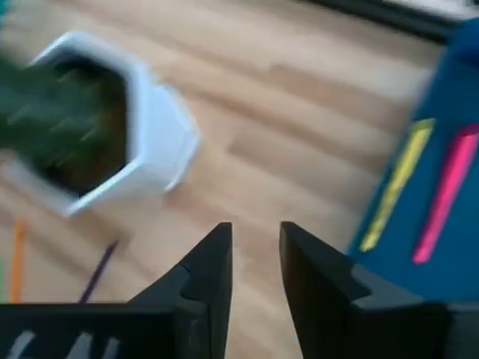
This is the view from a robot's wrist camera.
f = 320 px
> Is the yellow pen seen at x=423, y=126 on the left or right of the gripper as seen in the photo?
right
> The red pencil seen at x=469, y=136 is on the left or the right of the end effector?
right
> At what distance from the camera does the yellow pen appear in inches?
approx. 12.3 in
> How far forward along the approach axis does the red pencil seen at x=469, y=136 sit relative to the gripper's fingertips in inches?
approx. 7.8 in
